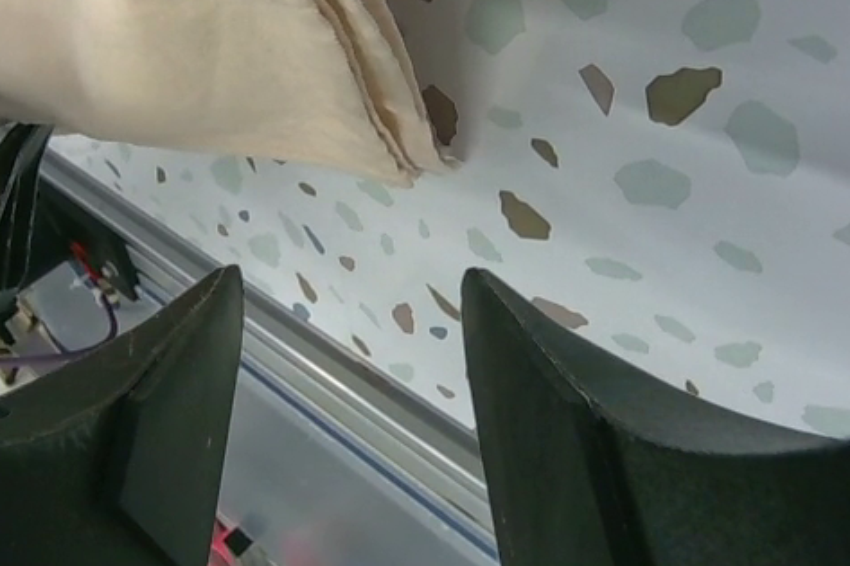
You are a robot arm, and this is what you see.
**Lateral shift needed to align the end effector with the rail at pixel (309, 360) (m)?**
Around 0.026 m to the left.

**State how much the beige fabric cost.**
Can't tell from the photo.

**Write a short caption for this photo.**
Gripper above a speckled surface with beige cloth

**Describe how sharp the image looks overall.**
The image is somewhat soft and grainy, though the main shapes are still clear.

